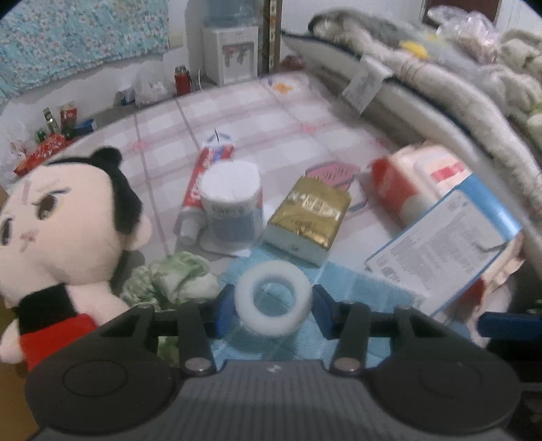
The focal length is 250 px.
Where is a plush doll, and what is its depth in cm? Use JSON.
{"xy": [57, 230], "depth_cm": 11.9}
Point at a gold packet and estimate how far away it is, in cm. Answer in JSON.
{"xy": [308, 217], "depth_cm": 20.0}
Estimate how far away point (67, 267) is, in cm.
11.9
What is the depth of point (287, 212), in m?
0.202
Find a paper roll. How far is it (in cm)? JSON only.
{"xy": [232, 206], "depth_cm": 18.4}
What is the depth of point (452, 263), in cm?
16.6
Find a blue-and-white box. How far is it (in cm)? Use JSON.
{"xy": [447, 237], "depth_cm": 17.4}
